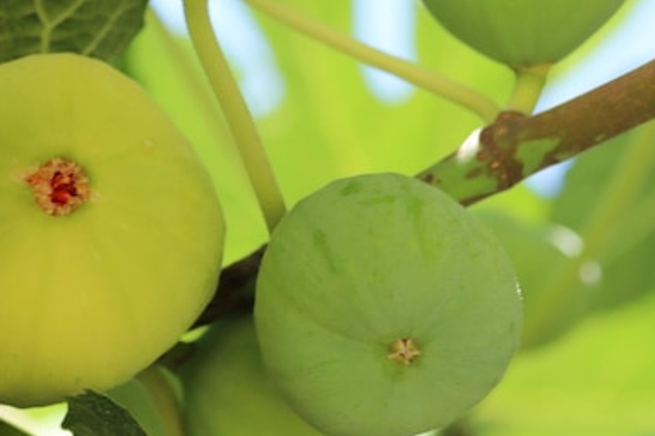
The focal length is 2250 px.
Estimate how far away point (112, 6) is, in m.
0.37
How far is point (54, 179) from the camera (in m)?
0.32
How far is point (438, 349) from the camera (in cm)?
31.3
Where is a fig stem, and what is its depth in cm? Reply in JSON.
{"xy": [367, 54], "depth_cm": 36.7}
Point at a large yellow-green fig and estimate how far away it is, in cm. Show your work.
Pixel: (52, 232)
Endpoints: (4, 400), (103, 64)
Span in pixels = √((103 - 4)² + (400 - 64)²) = 350 px
Real span ≈ 5.0 cm
Depth = focal length · real span / span in pixels = 2250 · 5.0 / 350 = 32.1 cm
